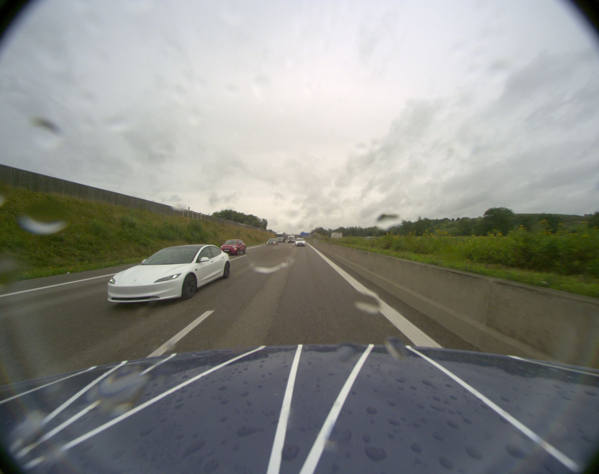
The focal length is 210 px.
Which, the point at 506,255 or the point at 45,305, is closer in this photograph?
the point at 506,255

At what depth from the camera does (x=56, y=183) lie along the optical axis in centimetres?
2170

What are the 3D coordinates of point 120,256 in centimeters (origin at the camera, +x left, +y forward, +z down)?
(1589, 1851, 148)

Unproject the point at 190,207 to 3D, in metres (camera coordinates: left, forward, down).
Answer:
(26.88, 51.09, -7.84)

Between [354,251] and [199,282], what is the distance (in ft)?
23.1

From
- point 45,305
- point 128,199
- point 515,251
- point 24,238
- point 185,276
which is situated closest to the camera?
point 515,251

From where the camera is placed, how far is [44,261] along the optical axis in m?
13.5

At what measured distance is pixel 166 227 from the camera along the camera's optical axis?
103ft

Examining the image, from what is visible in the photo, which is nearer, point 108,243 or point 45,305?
point 45,305

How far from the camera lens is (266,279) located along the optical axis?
879cm

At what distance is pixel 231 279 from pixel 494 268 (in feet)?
27.5

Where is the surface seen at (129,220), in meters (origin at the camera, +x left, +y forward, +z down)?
(19.72, 24.28, -2.16)

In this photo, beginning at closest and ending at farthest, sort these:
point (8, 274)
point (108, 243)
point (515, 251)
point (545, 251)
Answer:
point (545, 251) → point (515, 251) → point (8, 274) → point (108, 243)

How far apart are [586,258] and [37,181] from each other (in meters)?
34.6

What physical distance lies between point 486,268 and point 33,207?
29015mm

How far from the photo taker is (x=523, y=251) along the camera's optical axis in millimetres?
4130

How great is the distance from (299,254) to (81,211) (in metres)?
22.2

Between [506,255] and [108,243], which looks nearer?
[506,255]

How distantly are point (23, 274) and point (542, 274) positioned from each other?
1862cm

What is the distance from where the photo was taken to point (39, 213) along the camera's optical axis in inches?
682

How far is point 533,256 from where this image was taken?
3.86 metres

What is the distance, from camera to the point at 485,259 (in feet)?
15.5

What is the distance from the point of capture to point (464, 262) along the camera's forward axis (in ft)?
17.9
